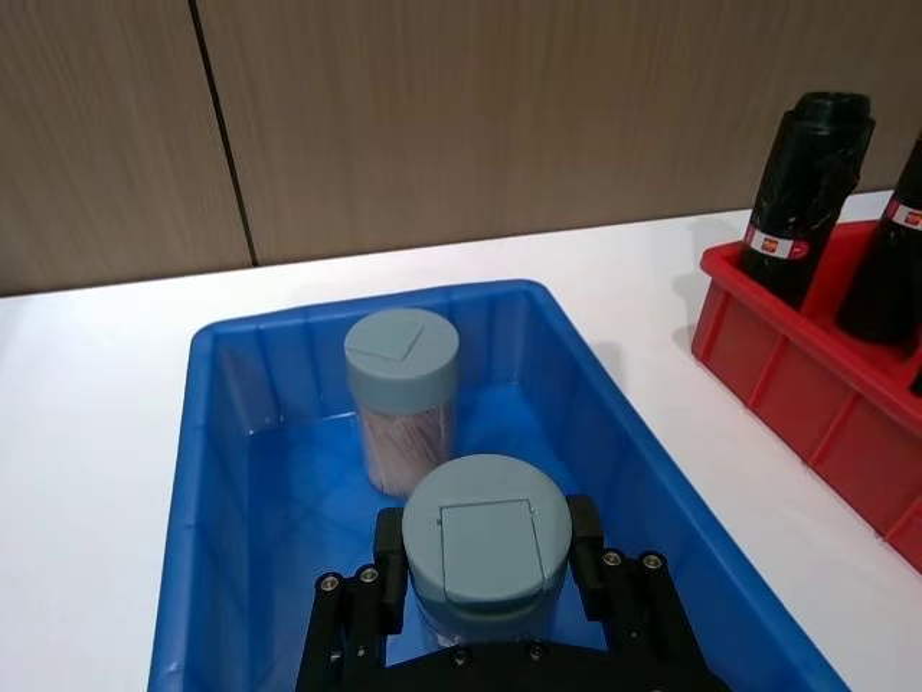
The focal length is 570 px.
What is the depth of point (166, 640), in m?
0.148
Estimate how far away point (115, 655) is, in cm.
21.5
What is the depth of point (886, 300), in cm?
36.2
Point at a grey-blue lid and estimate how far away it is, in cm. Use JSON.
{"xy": [401, 352], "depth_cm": 22.9}
